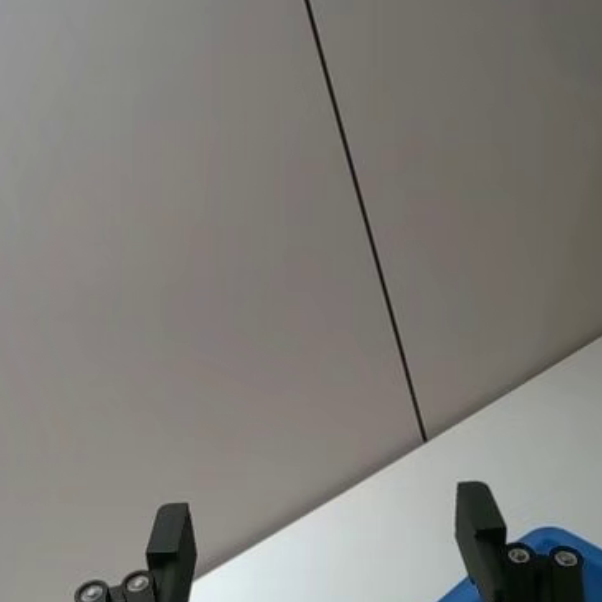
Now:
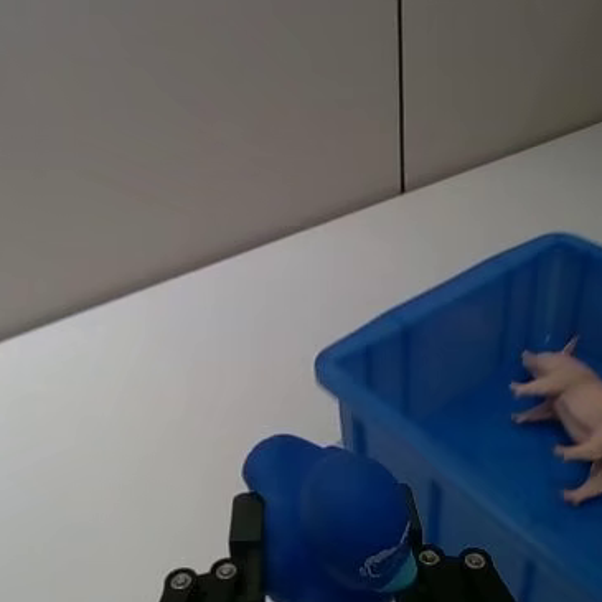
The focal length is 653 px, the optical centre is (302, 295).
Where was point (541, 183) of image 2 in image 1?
[560, 411]
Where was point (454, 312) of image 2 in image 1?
out of view
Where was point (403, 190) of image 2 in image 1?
[424, 438]
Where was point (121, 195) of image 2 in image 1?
[148, 505]
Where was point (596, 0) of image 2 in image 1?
[580, 221]
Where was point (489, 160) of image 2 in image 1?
[510, 385]
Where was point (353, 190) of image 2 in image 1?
[374, 447]
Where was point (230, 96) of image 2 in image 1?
[237, 396]
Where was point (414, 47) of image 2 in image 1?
[407, 309]
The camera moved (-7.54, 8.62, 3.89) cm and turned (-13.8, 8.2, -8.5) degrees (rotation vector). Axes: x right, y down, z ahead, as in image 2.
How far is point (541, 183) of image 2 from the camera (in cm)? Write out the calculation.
In image 1: (560, 411)
Lens distortion: small
Without the rotation = (560, 411) rotated by (13.8, -8.2, 8.5) degrees = (446, 279)
Shift in y = 279 − 183 = 96 px
Pixels from centre = 279 − 295 = -16 px
Depth = (focal length × move down − pixels from centre × move ahead) ÷ shift = (653 × 8.62 − (-16) × 3.89) ÷ 96 = (5628.86 − (-62.24)) ÷ 96 = 5691.1 ÷ 96 = 59.3 cm
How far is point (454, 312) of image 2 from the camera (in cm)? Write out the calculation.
In image 1: out of view, so can't triangulate
Estimated depth ≈ 32.3 cm
